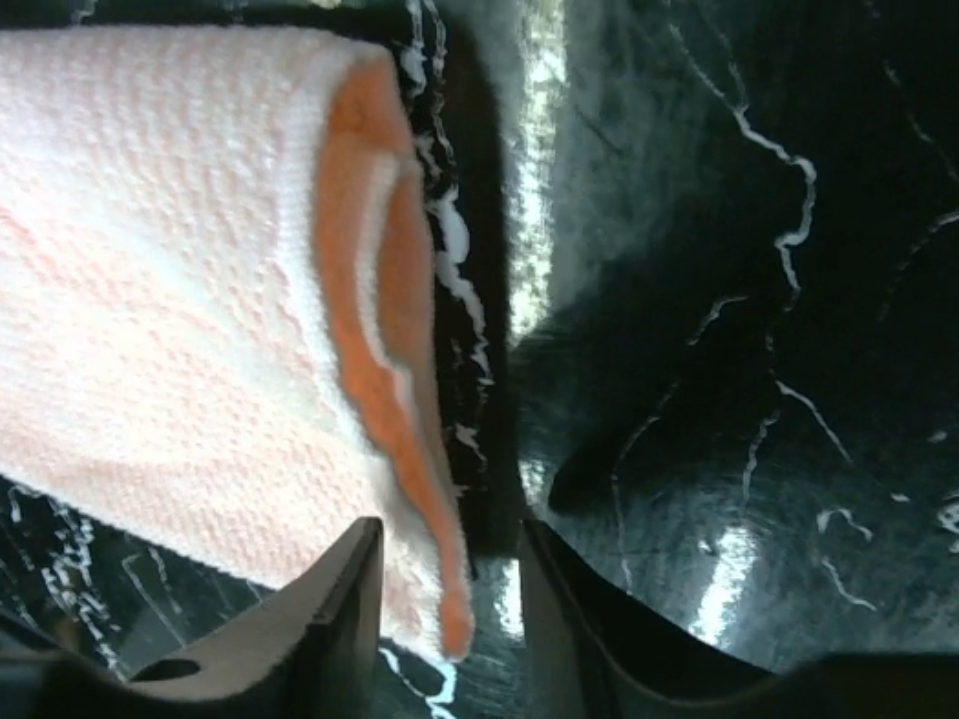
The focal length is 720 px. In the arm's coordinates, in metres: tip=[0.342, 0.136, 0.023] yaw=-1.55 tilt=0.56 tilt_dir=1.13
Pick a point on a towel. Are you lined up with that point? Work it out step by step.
Towel: at (148, 239)
Spot straight below the gripper: (450, 533)
Offset right in the picture: about -0.054 m
Offset up in the picture: about 0.058 m
Picture right, in the arm's axes = (cos(yaw), sin(yaw)) = (cos(-1.55), sin(-1.55)) = (0.021, -1.000)
Picture up, in the arm's axes = (-sin(yaw), cos(yaw)) = (1.000, 0.021)
Move = offset right * picture right + offset up * picture up = -0.054 * (0.021, -1.000) + 0.058 * (1.000, 0.021) = (0.057, 0.055) m
New position = tip + move = (0.342, 0.136) + (0.057, 0.055) = (0.399, 0.191) m
Distance to move = sqrt(0.057^2 + 0.055^2) = 0.079 m
Lined up (within 0.02 m)? 0.079 >= 0.02, so no
